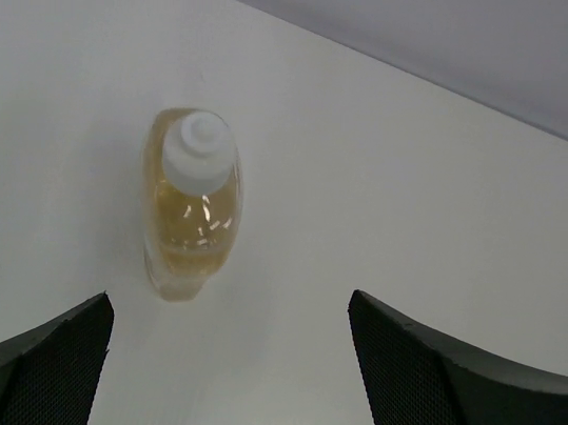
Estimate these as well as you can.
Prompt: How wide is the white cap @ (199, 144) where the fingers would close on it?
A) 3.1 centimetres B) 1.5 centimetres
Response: A) 3.1 centimetres

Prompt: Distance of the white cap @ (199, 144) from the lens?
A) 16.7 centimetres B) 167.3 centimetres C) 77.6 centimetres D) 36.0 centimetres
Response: A) 16.7 centimetres

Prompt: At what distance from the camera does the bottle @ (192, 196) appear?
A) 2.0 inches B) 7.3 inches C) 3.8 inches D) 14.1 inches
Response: B) 7.3 inches

